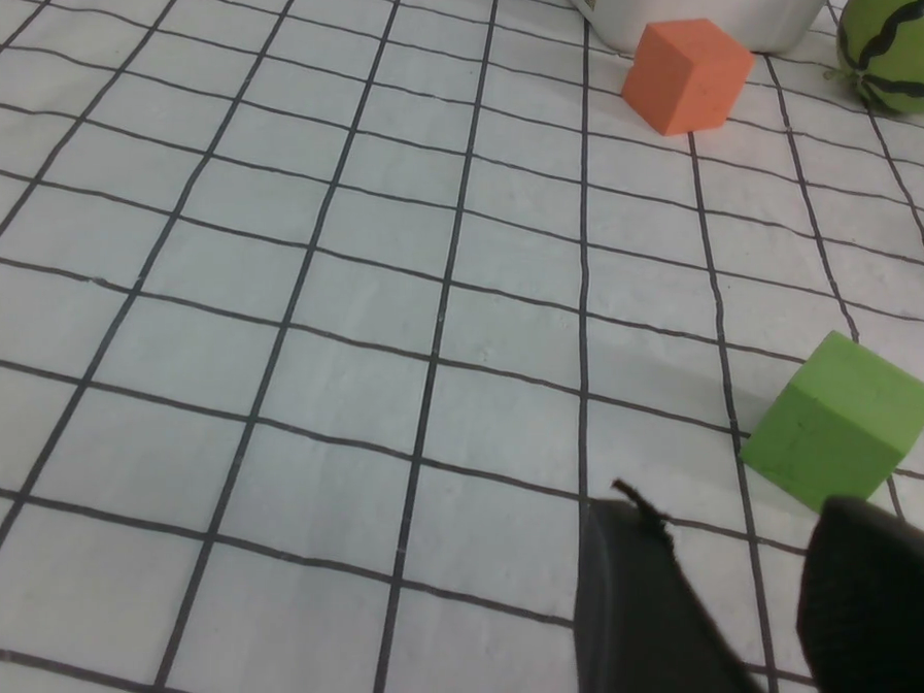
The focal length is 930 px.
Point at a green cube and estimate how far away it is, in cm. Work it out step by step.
Position in the image: (837, 419)
Opposite edges: (793, 495), (886, 361)
Span in pixels = √((886 - 793)² + (495 - 361)²) = 163 px
Actual span ≈ 4.7 cm
Depth = focal length · actual span / span in pixels = 930 · 4.7 / 163 = 26.8 cm
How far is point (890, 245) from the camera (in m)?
0.388
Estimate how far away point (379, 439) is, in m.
0.262
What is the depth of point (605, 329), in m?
0.316
